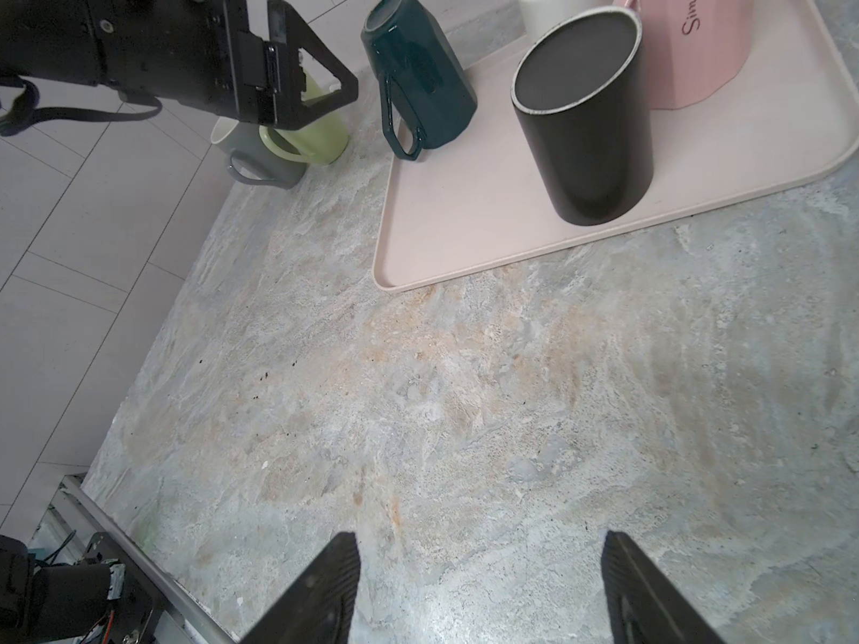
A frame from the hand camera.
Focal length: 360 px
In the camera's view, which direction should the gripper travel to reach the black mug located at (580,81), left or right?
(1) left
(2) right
2
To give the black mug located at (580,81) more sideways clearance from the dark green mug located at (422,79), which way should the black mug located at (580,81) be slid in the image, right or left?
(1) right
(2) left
1
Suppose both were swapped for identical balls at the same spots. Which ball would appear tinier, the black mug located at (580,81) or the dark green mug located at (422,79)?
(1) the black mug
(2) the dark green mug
2
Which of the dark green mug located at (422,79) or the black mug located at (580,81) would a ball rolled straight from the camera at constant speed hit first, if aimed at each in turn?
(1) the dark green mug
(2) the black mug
2
